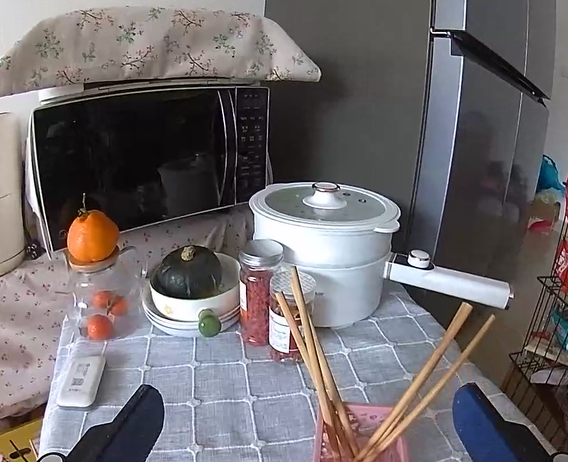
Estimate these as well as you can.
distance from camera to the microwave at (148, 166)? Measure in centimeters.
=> approximately 59.8 centimeters
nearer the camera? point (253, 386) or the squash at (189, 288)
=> point (253, 386)
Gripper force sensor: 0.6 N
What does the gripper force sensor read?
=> The gripper force sensor reads 0.6 N.
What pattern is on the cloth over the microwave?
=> A floral print
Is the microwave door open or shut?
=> Shut
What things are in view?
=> There is a microwave, a white pot with a lid, a dark green squash in a bowl, an orange fruit, a glass pitcher, two jars, chopsticks in a pink holder, a small green fruit, a white device and a fridge.
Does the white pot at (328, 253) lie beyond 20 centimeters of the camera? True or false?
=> true
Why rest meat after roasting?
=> Resting lets the meat keep more of its juices when it is cut.
